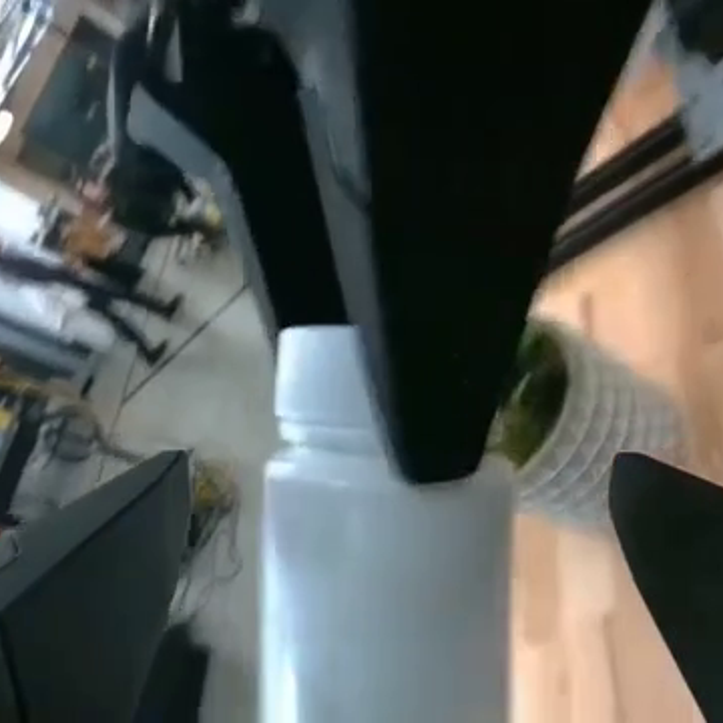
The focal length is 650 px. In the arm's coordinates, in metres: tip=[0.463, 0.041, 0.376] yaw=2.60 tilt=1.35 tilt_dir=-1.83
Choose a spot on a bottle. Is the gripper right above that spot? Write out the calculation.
Bottle: pixel (386, 549)
Going straight down, the gripper lands at: (405, 480)
Offset right in the picture ≈ 0.005 m, ignoring height (the point only appears left of the landing spot because of the viewpoint)
Offset up in the picture ≈ -0.019 m
Picture right, in the arm's axes = (cos(yaw), sin(yaw)) = (cos(2.60), sin(2.60)) = (-0.857, 0.516)
Picture up, in the arm's axes = (-sin(yaw), cos(yaw)) = (-0.516, -0.857)
Move = offset right × picture right + offset up × picture up = 0.005 × (-0.857, 0.516) + (-0.019) × (-0.516, -0.857) = (0.006, 0.019) m
Goal = tip + move = (0.463, 0.041) + (0.006, 0.019) = (0.469, 0.060) m
Distance to move = √(0.006² + 0.019²) = 0.01992 m
Lined up (within 0.02 m)? 0.01992 < 0.02, so yes
